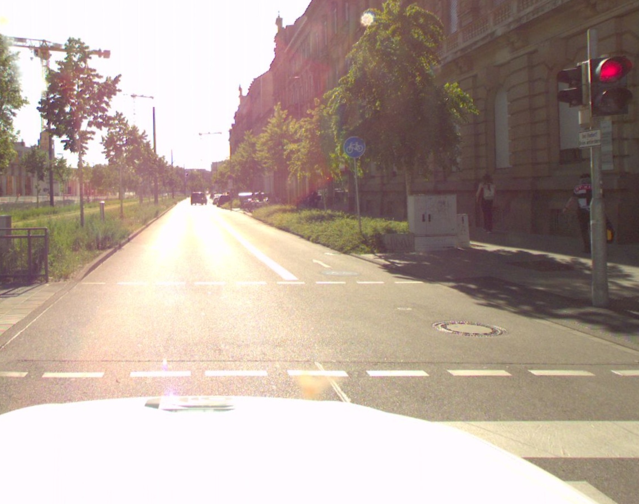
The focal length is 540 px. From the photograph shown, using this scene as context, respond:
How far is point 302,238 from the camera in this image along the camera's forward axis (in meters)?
20.1

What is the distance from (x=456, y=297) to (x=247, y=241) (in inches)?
399

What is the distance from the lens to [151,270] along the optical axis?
10.5 metres

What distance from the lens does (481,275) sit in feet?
35.2

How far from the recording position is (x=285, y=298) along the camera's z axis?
8.19m

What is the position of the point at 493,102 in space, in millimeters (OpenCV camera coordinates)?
(5876, -5286, 20884)

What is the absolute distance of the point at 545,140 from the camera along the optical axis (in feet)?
59.2

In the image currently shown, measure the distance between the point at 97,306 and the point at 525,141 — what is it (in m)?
15.4

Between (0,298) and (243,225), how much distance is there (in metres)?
20.4

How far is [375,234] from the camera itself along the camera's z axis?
15.5m

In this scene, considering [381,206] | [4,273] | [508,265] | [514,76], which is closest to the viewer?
[4,273]

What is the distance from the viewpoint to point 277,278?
33.1 feet

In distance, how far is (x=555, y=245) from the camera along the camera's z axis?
15.2 m

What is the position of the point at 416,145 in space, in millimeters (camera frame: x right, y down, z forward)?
(2441, -2859, 15460)

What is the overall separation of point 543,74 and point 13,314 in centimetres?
1655

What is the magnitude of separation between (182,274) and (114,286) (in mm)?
1704

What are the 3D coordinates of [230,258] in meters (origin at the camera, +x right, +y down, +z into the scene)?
(-2.21, 0.17, 13.07)

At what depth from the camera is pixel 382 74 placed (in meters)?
15.5

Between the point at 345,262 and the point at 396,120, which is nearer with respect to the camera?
the point at 345,262

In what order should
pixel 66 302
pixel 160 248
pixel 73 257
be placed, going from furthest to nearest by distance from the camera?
pixel 160 248 → pixel 73 257 → pixel 66 302

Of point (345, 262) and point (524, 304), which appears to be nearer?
point (524, 304)

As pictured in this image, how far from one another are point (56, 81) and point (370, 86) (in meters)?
9.40

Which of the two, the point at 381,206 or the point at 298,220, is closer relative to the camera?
the point at 298,220
